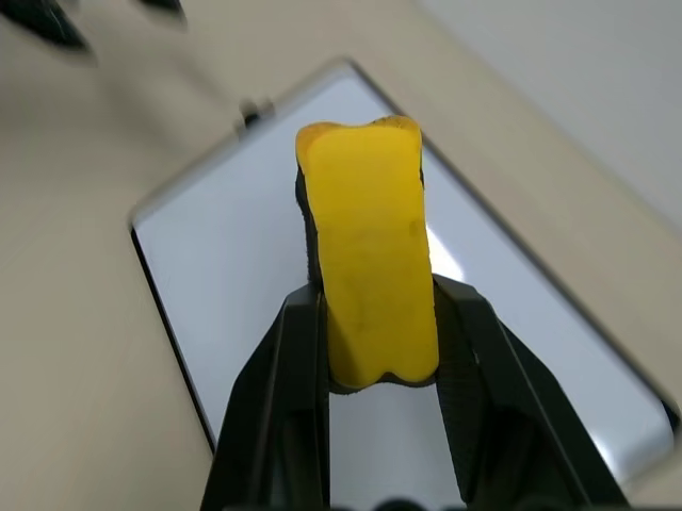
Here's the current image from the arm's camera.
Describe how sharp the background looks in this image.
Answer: Blurry and out of focus
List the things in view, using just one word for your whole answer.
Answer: Gripper, eraser, whiteboard
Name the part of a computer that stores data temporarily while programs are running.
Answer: RAM (random-access memory)
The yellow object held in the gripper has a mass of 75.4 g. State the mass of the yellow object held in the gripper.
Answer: The yellow object has a mass of 75.4 g.
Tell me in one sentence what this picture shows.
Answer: A black gripper holds a yellow block-shaped object with a dark underside above a white board with dark edges lying on a beige surface.
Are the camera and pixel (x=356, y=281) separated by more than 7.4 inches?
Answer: no
